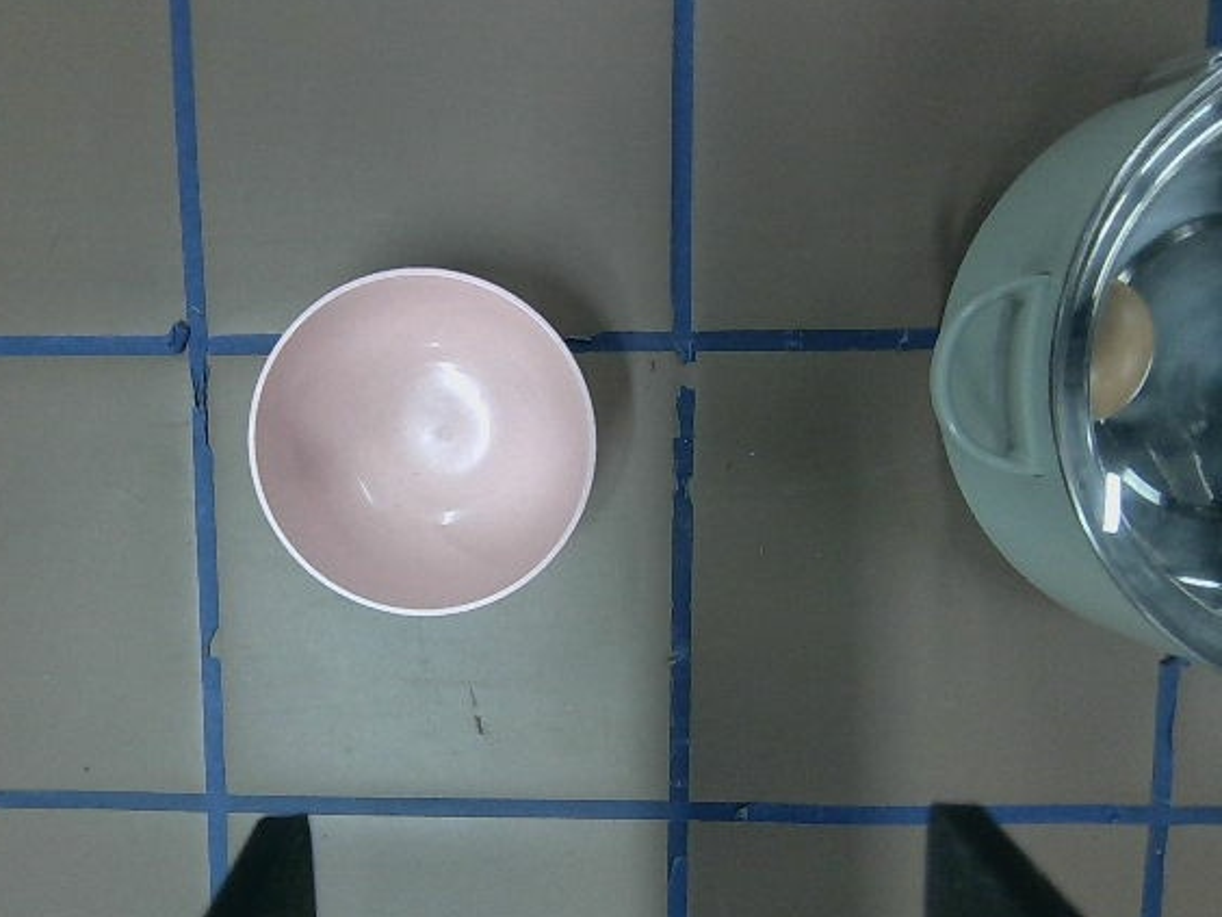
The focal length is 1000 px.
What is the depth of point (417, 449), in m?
0.490
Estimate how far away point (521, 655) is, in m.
0.506
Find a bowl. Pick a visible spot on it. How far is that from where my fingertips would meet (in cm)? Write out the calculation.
Where the fingertips would meet: pixel (612, 836), depth ≈ 16.0 cm
Bowl: pixel (423, 441), depth ≈ 49.0 cm
Ahead = object depth - fingertip depth = 49.0 - 16.0 = 33.0 cm
Right of the fingertips ≈ -6.8 cm
Down from the fingertips ≈ -7.3 cm
Straight-line distance = √(ahead² + right² + down²) = √(33.0² + (-6.8)² + (-7.3)²) = 34.5 cm
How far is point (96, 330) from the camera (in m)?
0.497
